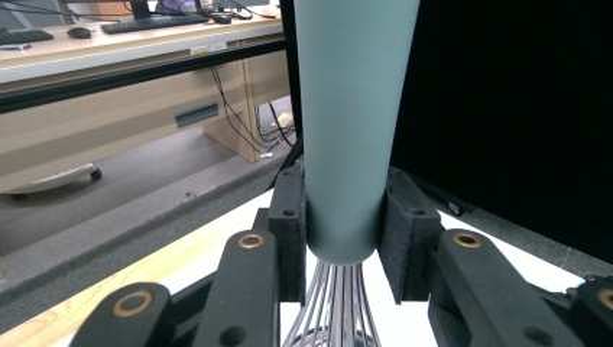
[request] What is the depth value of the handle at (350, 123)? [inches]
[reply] 2.9 inches
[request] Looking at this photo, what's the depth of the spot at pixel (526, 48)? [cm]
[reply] 73.3 centimetres
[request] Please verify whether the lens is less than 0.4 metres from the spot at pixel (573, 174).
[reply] Nope
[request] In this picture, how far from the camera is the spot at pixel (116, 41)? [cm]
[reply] 116.0 centimetres
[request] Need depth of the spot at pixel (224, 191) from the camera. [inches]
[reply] 63.5 inches
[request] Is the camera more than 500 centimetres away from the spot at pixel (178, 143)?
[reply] Nope
